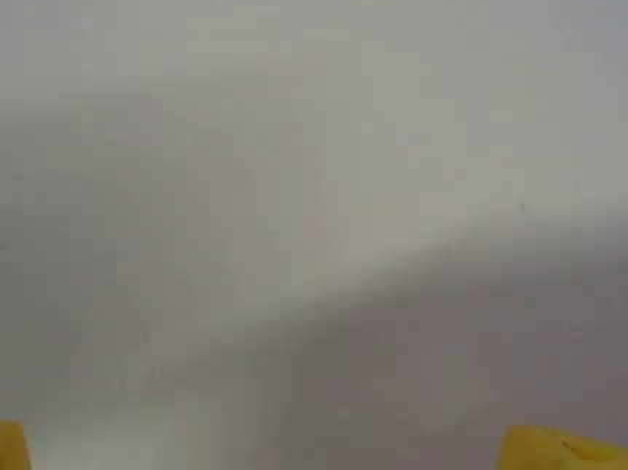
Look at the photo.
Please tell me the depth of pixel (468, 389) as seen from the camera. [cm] 19.5 centimeters
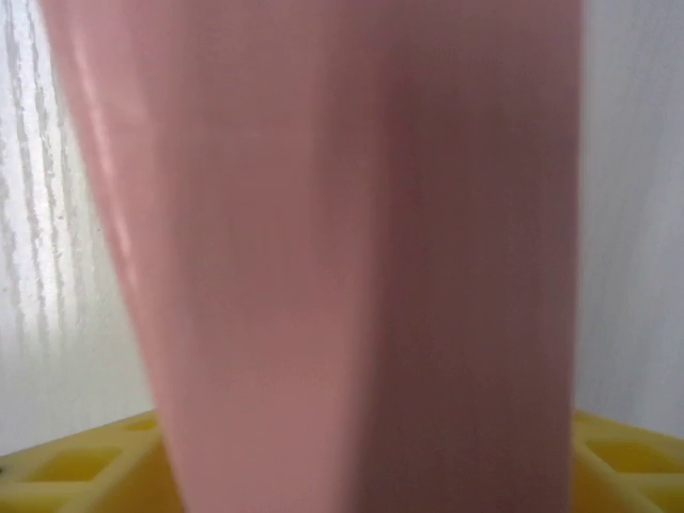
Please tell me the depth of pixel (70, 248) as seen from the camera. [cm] 12.1 centimeters
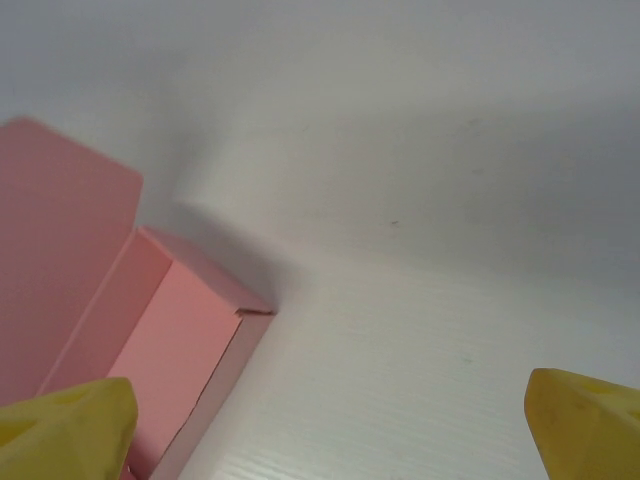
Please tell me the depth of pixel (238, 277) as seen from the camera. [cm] 26.0 centimeters
